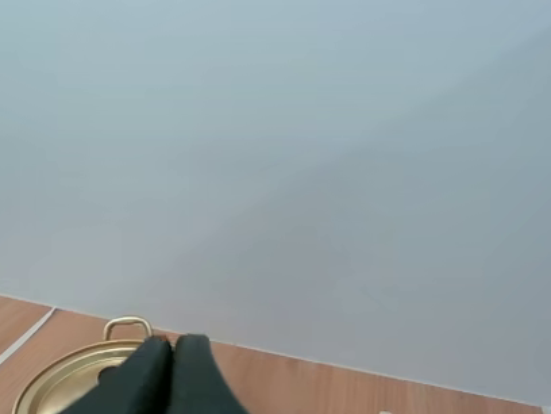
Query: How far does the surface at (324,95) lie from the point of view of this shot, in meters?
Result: 0.502 meters
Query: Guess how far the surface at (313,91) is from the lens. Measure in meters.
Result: 0.504 meters
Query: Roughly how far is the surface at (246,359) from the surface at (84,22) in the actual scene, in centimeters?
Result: 41.9 centimeters
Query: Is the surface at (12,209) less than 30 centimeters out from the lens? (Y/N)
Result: N
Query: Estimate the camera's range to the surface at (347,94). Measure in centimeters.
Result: 49.7 centimeters
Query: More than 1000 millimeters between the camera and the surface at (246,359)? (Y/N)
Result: N
